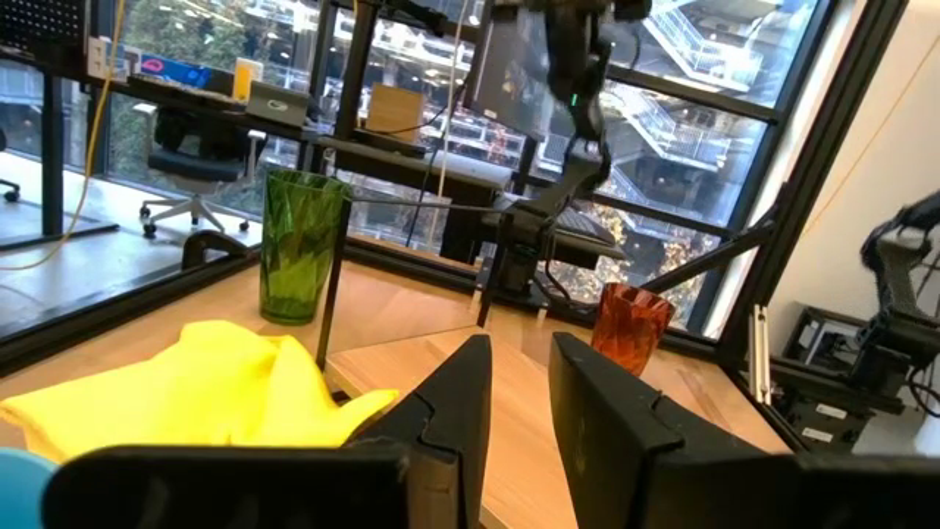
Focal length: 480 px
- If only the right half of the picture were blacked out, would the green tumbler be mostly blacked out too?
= no
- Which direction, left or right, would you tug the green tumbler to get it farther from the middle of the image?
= left
